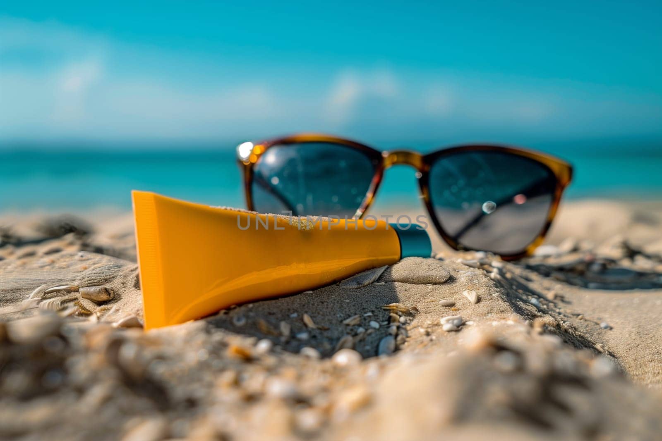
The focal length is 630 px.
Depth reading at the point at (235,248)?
6.9 inches
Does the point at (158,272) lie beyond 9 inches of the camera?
no
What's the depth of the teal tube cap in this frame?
8.5 inches
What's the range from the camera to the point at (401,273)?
7.9 inches
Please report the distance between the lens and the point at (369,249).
8.0 inches
